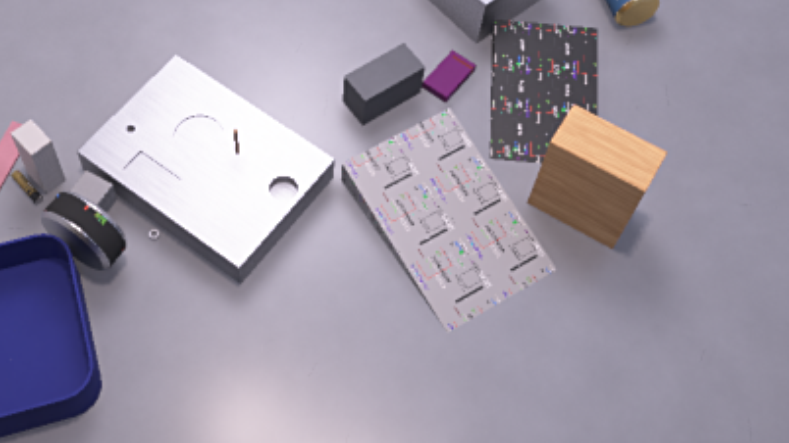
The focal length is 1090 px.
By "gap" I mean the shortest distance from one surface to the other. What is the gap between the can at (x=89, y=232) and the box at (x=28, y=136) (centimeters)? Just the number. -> 3.7
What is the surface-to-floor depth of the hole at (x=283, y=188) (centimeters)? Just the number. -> 1.5
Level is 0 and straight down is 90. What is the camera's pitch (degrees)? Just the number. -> 62
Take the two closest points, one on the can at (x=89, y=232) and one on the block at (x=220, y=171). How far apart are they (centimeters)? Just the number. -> 4.4
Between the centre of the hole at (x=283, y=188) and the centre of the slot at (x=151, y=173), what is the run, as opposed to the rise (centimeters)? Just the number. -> 13.5
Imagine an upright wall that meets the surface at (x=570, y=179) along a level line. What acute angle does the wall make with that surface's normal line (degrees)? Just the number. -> 90
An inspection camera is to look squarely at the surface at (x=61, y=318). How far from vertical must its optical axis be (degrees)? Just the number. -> 0
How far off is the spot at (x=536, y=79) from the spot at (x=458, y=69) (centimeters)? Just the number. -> 8.7
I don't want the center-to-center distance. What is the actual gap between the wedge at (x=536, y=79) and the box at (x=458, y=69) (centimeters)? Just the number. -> 1.9
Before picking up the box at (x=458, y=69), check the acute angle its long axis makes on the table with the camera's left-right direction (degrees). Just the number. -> 53
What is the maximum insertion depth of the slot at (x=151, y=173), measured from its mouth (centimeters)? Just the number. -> 0.4
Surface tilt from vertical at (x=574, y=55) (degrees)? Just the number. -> 81
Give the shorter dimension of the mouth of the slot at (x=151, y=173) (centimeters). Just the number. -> 2.8
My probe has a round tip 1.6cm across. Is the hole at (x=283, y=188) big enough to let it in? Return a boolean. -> True
